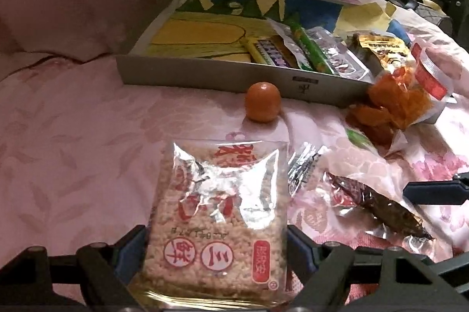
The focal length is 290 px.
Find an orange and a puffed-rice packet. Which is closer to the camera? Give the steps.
Orange: pixel (262, 101), depth ≈ 22.1 cm
Puffed-rice packet: pixel (217, 210), depth ≈ 14.8 cm
Depths: 14.8 < 22.1
Closer to the camera: puffed-rice packet
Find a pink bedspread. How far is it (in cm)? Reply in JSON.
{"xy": [38, 145], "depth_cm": 19.8}
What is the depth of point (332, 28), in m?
0.380
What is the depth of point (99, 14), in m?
0.374
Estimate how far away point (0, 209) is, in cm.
15.3
